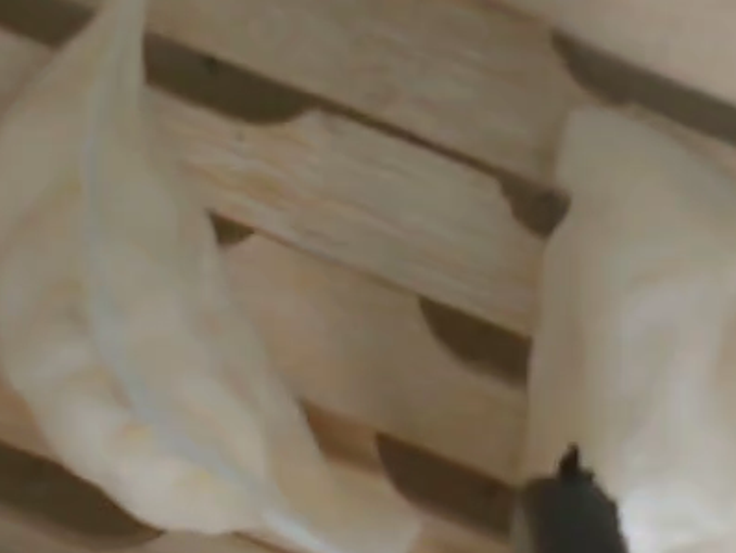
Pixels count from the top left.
From the camera, how far is the point at (x=167, y=23)? Roughly is fine. Tell me briefly. Answer: The depth at the point at (x=167, y=23) is 15 cm.
What distance is the point at (x=427, y=78) from the camera at? Roughly is fine. Answer in a sentence. Answer: The distance from the camera to the point at (x=427, y=78) is 16 cm.
Would the point at (x=208, y=236) be more than 12 cm from the camera in this shot? Answer: Yes.
Give me the range from the camera to the point at (x=345, y=533). Roughly is fine. Answer in a sentence. Answer: The range from the camera to the point at (x=345, y=533) is 16 cm.
The point at (x=167, y=23) to the point at (x=330, y=336), how far? Roughly is fine. Answer in a sentence. Answer: The distance of the point at (x=167, y=23) from the point at (x=330, y=336) is about 3 cm.
Tell me how far into the scene the point at (x=440, y=279) sits, measured from the camera. Roughly is fine. Answer in a sentence. Answer: In this image, the depth of the point at (x=440, y=279) is roughly 16 cm.
